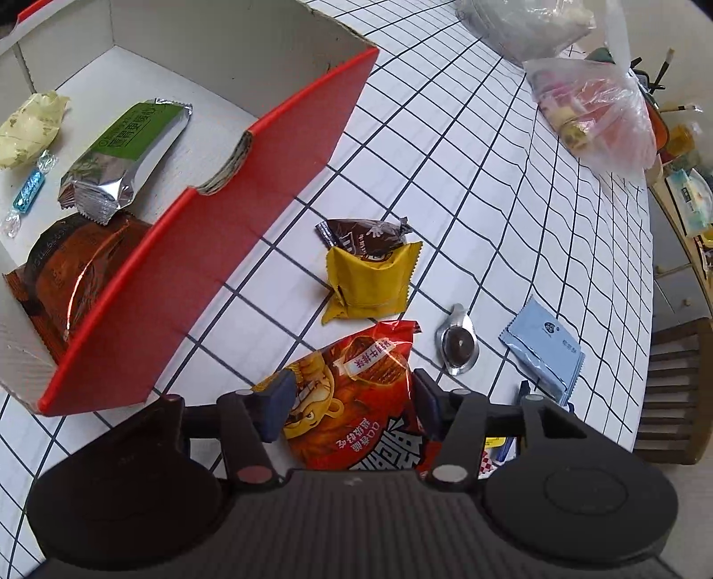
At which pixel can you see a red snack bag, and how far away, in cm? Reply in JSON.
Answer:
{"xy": [357, 410], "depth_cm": 13.8}

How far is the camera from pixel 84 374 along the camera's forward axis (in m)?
0.08

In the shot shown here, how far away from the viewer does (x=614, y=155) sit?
33.0cm

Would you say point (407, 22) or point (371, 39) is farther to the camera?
point (407, 22)

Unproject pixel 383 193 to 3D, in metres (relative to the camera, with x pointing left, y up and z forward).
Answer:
(-0.023, 0.078, 0.243)

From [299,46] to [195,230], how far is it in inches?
5.22

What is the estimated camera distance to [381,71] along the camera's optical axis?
285 mm

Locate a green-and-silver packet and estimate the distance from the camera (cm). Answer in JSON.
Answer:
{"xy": [129, 152], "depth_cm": 14.4}

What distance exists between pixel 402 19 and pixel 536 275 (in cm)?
37.8

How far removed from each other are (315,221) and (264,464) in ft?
0.59

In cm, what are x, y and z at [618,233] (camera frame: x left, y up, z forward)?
(-39.2, 9.3, 36.9)

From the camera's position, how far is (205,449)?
16.2 cm

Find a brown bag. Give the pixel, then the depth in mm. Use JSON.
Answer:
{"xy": [76, 272], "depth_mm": 113}

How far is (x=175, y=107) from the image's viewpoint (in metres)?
0.18

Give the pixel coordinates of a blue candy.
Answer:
(29, 192)

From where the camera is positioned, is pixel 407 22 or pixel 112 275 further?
pixel 407 22

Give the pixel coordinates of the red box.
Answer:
(268, 187)

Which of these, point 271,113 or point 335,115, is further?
point 335,115

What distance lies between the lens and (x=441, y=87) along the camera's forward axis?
0.31 m

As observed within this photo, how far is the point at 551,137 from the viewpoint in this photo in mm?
364

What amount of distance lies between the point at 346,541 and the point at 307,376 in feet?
0.33

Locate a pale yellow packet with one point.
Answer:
(31, 125)

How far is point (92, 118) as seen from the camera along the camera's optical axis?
0.588 feet
